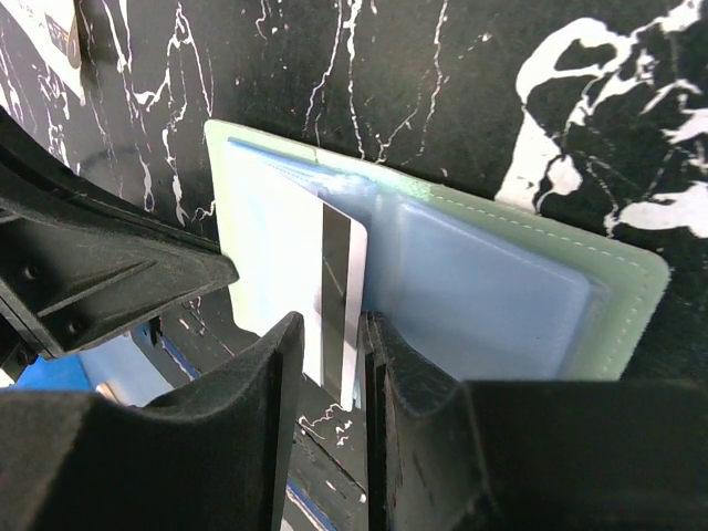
Query: Out of point 32,263 and point 76,157, which is closer in?
Result: Point 32,263
Query: Out of point 247,37 and point 103,62, which is closer in?
Result: Point 247,37
Query: Out of point 126,69 and point 25,39, which is closer in?
Result: Point 126,69
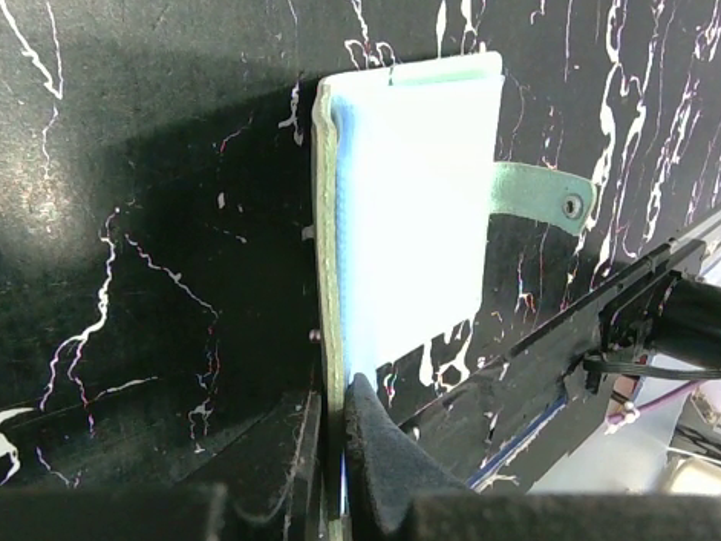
Query: Out of point 577,36 and point 8,209, which is closer in?
Result: Point 8,209
Query: Out of point 185,235 and point 580,9, which is closer in?
Result: Point 185,235
Query: Out of point 35,216 and point 146,244, which is closer in?
Result: Point 35,216
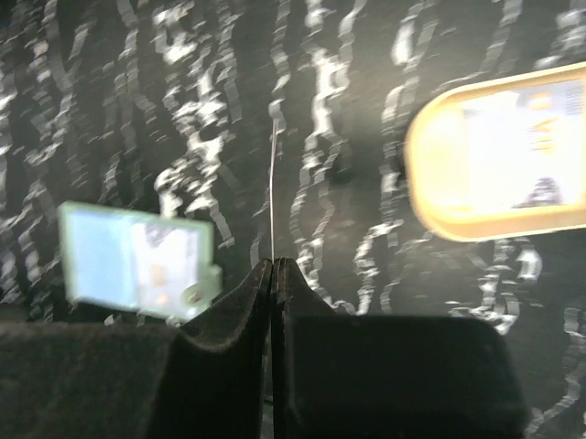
Query: Out of point 411,193 and point 87,144, which is closer in?
Result: Point 411,193
Query: Out of point 169,256 and point 441,173, which is closer in?
Result: Point 441,173
